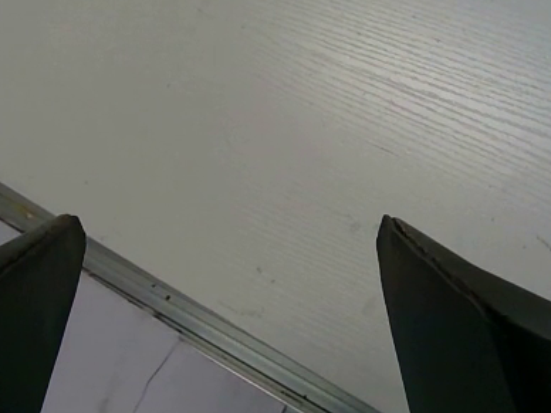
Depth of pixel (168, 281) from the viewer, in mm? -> The depth is 418 mm.
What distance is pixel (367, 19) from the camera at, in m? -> Roughly 0.381 m from the viewpoint.
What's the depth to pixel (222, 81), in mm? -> Pixel (222, 81) sits about 410 mm away.
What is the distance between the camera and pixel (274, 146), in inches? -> 15.6 in from the camera.
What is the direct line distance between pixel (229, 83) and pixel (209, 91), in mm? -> I'd say 17 mm.
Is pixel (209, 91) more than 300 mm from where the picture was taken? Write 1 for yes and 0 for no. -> 1
